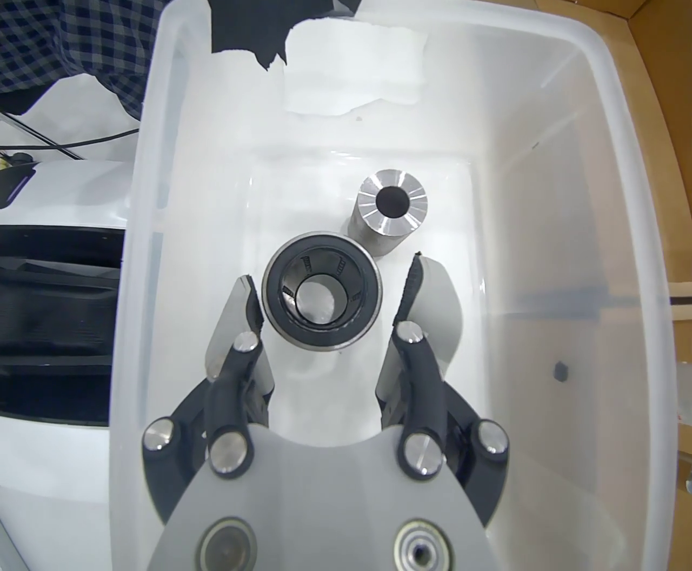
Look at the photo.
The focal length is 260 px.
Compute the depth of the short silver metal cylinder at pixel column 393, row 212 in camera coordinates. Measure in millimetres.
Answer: 135
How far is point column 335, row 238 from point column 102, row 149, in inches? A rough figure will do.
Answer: 41
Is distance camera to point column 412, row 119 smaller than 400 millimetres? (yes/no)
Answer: Yes
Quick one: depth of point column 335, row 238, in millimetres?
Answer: 112
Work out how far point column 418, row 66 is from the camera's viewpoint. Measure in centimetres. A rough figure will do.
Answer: 12
